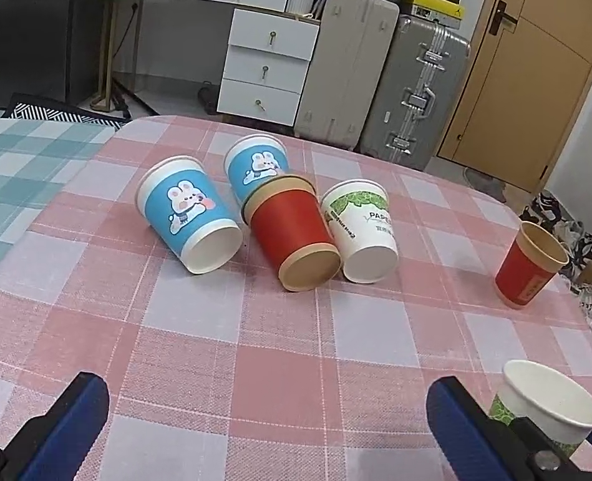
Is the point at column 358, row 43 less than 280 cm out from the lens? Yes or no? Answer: yes
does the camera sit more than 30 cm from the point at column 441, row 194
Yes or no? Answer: yes
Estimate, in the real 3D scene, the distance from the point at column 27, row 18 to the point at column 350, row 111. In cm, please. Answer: 156.7 cm
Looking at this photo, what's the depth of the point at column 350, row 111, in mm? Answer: 1632 mm
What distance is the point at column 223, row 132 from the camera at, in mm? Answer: 574 mm
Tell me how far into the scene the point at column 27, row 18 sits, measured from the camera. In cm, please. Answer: 121.0 cm
